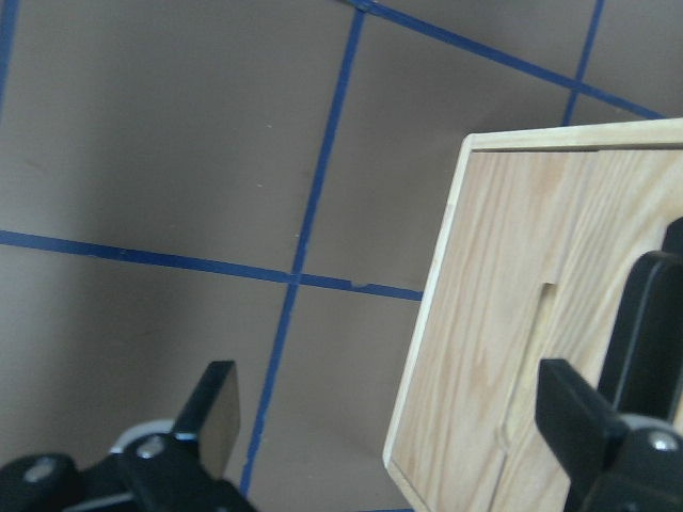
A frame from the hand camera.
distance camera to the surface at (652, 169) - 274 mm
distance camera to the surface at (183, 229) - 393 mm
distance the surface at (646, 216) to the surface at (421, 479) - 286 mm
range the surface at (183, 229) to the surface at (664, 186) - 326 mm
